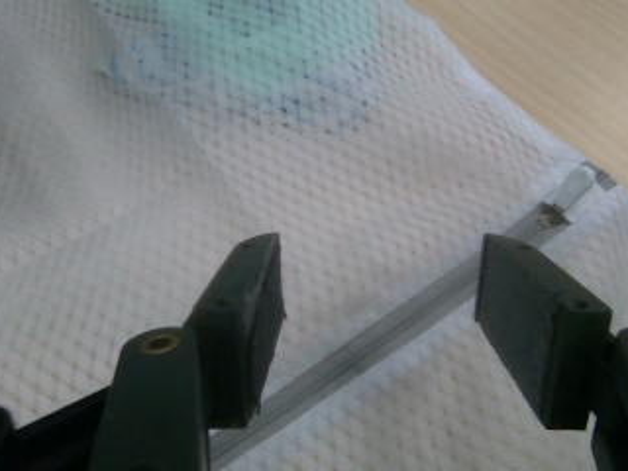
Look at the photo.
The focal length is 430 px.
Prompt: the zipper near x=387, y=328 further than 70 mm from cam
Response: Yep

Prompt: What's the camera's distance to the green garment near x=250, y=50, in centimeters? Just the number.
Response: 21.7

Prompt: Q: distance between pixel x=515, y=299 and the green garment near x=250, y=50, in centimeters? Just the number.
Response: 18.6

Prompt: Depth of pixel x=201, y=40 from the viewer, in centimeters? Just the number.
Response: 22.3

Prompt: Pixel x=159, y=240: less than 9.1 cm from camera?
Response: Nope

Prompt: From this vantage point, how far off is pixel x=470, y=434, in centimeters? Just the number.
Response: 14.8

